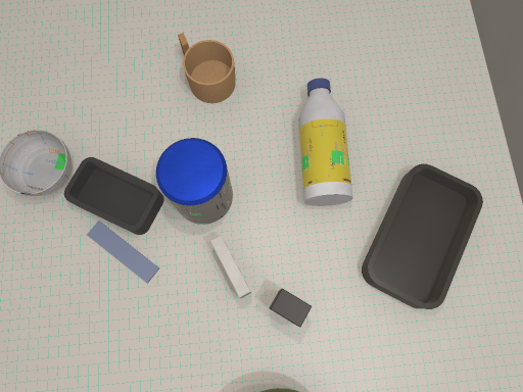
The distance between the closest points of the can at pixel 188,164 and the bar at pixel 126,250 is 67 mm.
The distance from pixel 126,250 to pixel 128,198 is 66 mm.
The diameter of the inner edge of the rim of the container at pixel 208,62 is 60 mm.
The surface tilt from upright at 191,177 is 90°.
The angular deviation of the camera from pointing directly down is 15°.
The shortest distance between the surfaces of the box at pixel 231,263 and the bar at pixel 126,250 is 72 mm.
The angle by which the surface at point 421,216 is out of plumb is 90°.
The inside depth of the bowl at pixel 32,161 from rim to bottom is 36 mm.
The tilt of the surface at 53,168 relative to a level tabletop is 0°.
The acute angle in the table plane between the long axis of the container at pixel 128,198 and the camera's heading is 66°.
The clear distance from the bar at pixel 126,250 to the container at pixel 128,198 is 4 mm.
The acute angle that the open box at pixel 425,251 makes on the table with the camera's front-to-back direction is 26°.
